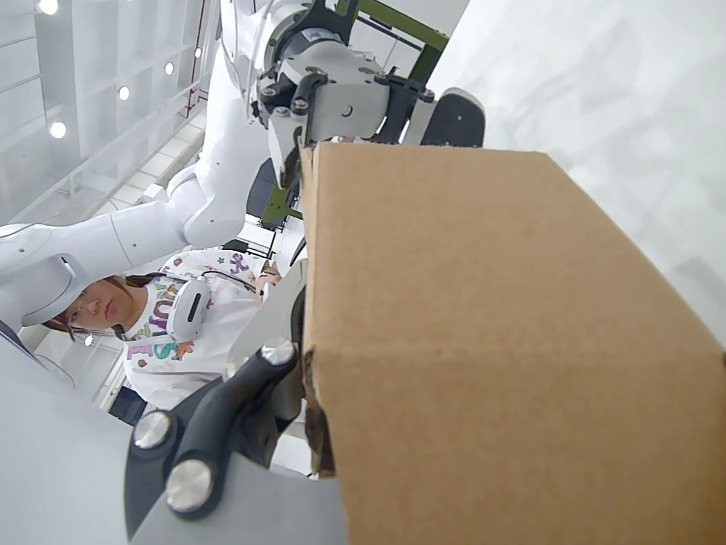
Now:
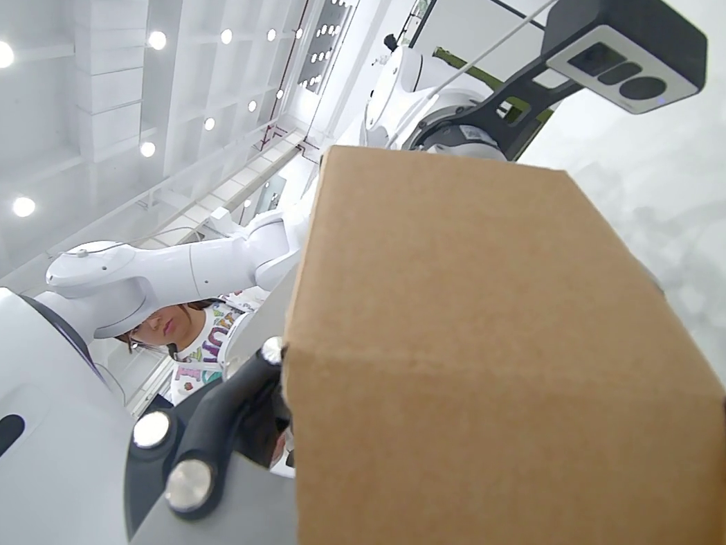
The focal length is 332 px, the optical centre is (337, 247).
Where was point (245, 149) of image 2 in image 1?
[169, 117]
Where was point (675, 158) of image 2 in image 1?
[546, 63]
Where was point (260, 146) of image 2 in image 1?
[185, 113]
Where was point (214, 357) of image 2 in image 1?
[163, 330]
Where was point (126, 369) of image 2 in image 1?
[84, 367]
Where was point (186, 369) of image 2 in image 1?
[137, 347]
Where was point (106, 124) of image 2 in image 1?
[5, 107]
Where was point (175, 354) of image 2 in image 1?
[122, 335]
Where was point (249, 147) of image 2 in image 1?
[173, 114]
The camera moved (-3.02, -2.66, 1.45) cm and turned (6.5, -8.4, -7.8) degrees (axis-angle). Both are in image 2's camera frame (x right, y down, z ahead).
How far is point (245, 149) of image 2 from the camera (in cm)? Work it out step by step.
Same point in image 1: (169, 117)
Lens distortion: small
Corrected for the turn = (169, 117) rotated by (-6.5, 8.4, 7.8) degrees = (246, 148)
Shift in x = 246 - 245 = 1 px, too small to triangulate
Depth by eye ≈ 569.4 cm
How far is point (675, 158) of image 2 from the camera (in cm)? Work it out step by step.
Same point in image 1: (546, 63)
Lens distortion: too large to triangulate
Depth by eye ≈ 22.5 cm
